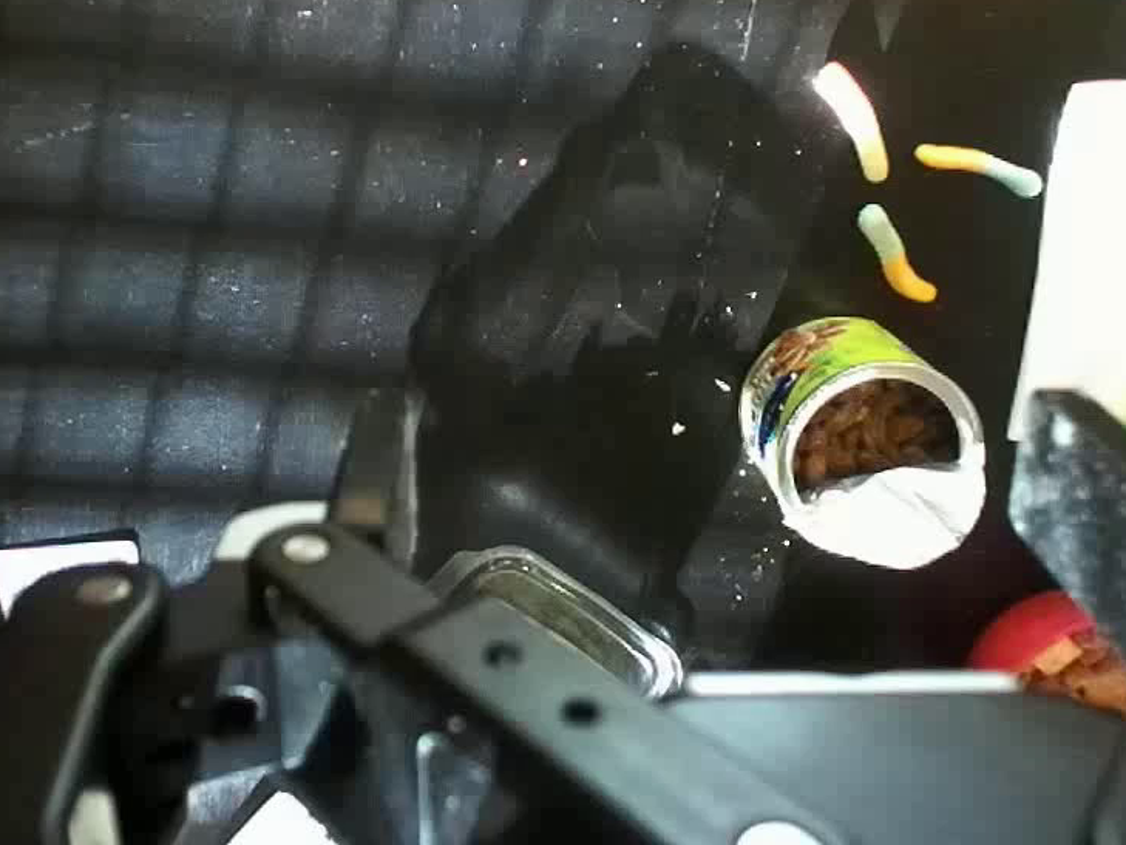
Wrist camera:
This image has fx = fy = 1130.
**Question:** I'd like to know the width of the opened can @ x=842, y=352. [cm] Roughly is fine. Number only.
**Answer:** 11

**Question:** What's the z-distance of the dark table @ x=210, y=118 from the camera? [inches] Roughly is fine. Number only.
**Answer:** 18

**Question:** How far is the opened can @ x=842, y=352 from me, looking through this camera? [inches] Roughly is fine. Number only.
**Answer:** 18

